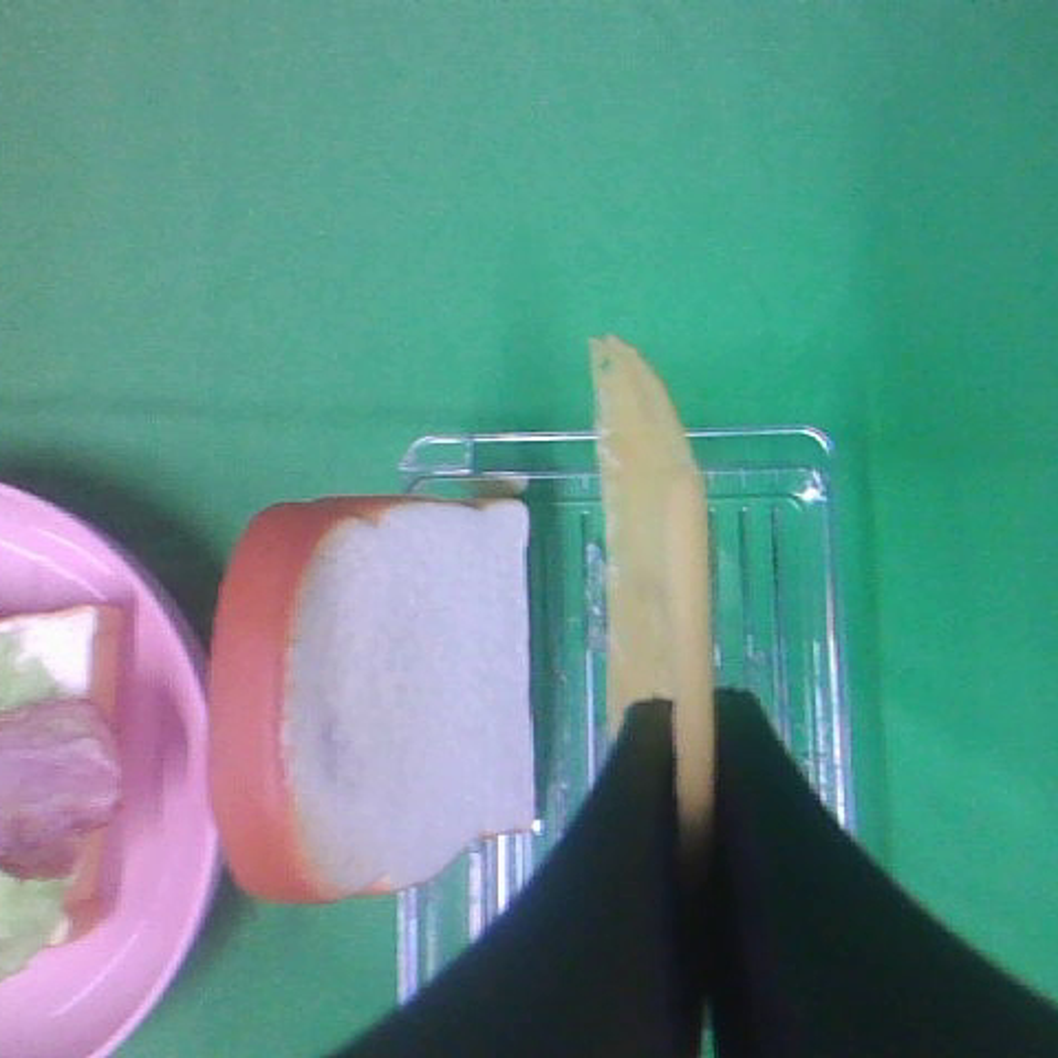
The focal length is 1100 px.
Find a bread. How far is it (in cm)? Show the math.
Pixel: (371, 629)
Endpoints: (365, 496), (374, 891)
Apparent size = sqrt((374 - 365)^2 + (891 - 496)^2) = 395 px
Actual size ≈ 9.6 cm
Distance = focal length * actual size / apparent size = 1100 * 9.6 / 395 = 26.7 cm
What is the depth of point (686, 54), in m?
0.39
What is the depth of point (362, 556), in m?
0.27
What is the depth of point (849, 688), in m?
0.37
